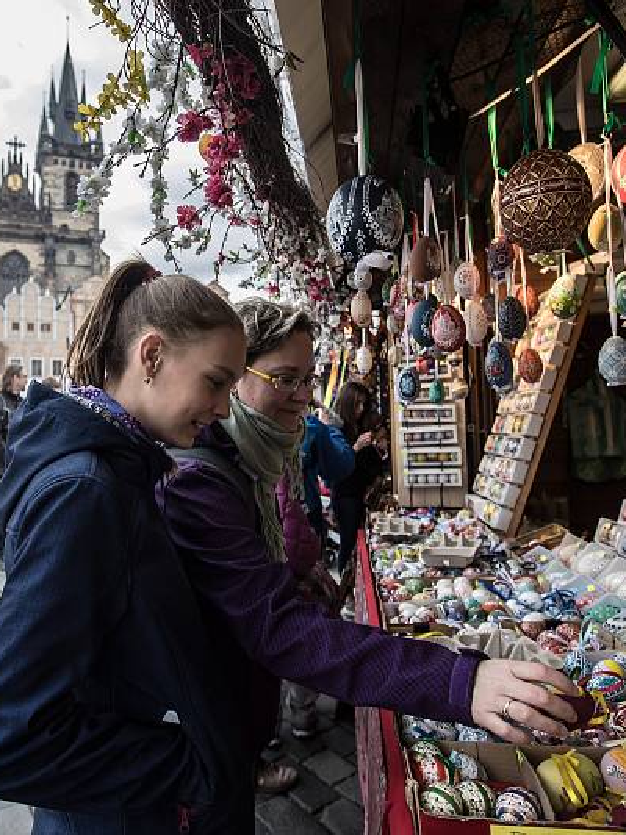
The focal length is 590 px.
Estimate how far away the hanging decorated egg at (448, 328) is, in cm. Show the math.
Edges: (447, 304), (447, 352)
Real span ≈ 21.9 cm
Span in pixels = 352 - 304 = 48 px
Depth = focal length · real span / span in pixels = 590 · 21.9 / 48 = 269.2 cm
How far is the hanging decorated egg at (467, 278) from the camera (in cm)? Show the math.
Edges: (467, 260), (467, 300)
Real span ≈ 18.4 cm
Span in pixels = 300 - 260 = 40 px
Depth = focal length · real span / span in pixels = 590 · 18.4 / 40 = 271.4 cm
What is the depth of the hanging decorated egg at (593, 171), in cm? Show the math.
Edges: (577, 145), (602, 194)
Real span ≈ 18.3 cm
Span in pixels = √((602 - 577)² + (194 - 145)²) = 55 px
Depth = focal length · real span / span in pixels = 590 · 18.3 / 55 = 196.3 cm
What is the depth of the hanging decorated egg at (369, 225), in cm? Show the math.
Edges: (353, 176), (353, 266)
Real span ≈ 30.1 cm
Span in pixels = 266 - 176 = 90 px
Depth = focal length · real span / span in pixels = 590 · 30.1 / 90 = 197.3 cm
